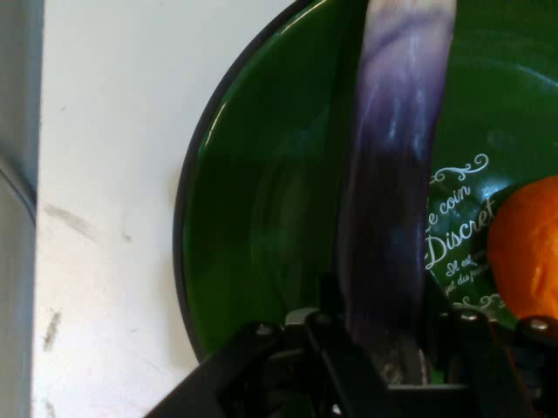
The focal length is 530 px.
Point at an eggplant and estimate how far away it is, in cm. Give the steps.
Location: (392, 200)
Edge pixels: (350, 173), (428, 182)
Span in pixels = √((428 - 350)² + (182 - 173)²) = 79 px
Actual span ≈ 2.5 cm
Distance from the camera = focal length × actual span / span in pixels = 530 × 2.5 / 79 = 16.8 cm
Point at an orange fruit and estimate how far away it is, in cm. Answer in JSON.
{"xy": [528, 248], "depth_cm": 18.2}
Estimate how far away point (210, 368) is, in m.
0.12
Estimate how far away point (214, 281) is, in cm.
22.2
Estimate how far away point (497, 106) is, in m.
0.22
